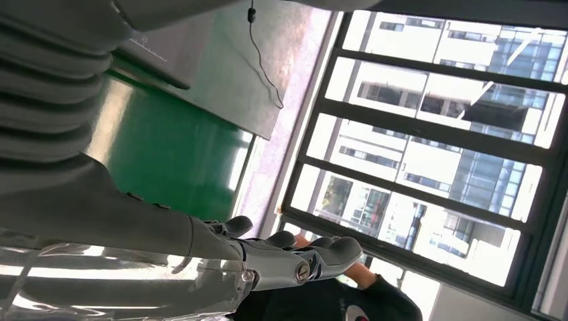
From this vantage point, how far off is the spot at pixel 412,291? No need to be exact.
roughly 2.3 m
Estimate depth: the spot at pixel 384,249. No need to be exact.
roughly 2.4 m
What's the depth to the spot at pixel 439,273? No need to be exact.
roughly 2.2 m
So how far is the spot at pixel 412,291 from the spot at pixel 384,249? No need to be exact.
roughly 0.4 m
